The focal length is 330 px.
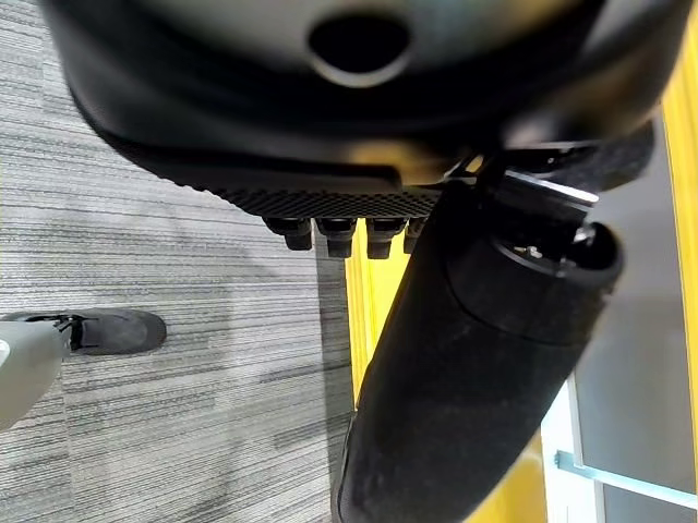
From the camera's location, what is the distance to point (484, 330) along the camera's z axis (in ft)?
0.22

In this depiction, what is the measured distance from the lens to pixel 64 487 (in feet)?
1.47

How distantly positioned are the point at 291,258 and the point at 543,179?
61.4 centimetres

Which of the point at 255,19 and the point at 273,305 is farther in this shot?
the point at 273,305

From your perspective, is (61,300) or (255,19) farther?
(61,300)

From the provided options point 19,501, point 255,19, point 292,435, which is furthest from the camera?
point 292,435

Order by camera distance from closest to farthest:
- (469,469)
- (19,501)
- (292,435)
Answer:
(469,469)
(19,501)
(292,435)

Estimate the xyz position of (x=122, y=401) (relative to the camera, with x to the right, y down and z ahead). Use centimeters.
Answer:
(-35.9, 18.7, 48.9)

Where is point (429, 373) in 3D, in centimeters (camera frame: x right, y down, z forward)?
(1.4, 2.2, 7.4)

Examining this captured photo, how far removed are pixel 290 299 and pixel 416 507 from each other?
57.6cm

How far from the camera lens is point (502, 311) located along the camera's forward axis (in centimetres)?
6.6

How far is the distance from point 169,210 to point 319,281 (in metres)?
0.29

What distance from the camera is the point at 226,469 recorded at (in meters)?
0.56

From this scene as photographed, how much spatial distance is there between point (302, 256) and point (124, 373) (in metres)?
0.34

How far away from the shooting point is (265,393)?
0.60 m

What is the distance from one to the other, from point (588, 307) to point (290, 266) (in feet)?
2.01

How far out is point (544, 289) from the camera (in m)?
0.06

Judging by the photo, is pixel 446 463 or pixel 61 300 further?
pixel 61 300

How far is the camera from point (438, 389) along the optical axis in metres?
0.07

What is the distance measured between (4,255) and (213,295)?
262 mm

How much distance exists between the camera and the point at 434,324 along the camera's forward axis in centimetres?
7.1

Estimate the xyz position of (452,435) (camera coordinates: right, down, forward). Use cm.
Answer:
(2.0, 3.7, 7.7)

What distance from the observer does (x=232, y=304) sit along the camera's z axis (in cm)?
58.1
